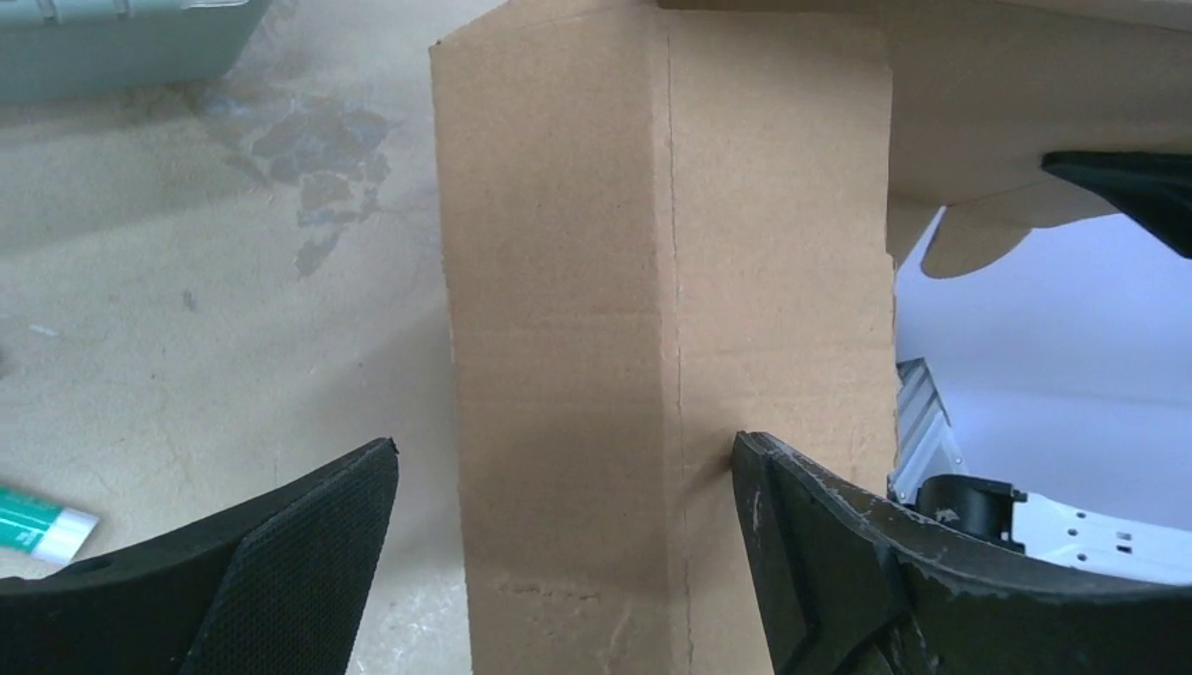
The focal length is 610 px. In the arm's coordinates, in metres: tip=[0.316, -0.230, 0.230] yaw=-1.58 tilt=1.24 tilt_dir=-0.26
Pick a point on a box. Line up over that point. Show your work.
Box: pixel (706, 161)
Going straight down, the gripper lands at: (568, 441)
Offset right in the picture ≈ 0.010 m
Offset up in the picture ≈ 0.064 m
Picture right, in the arm's axes = (cos(yaw), sin(yaw)) = (cos(-1.58), sin(-1.58)) = (-0.009, -1.000)
Picture up, in the arm's axes = (-sin(yaw), cos(yaw)) = (1.000, -0.009)
Move = offset right × picture right + offset up × picture up = 0.010 × (-0.009, -1.000) + 0.064 × (1.000, -0.009) = (0.064, -0.011) m
Goal = tip + move = (0.316, -0.230) + (0.064, -0.011) = (0.380, -0.241) m
Distance to move = √(0.064² + (-0.011)²) = 0.065 m
Lined up already (within 0.02 m)? 0.065 ≥ 0.02, so no
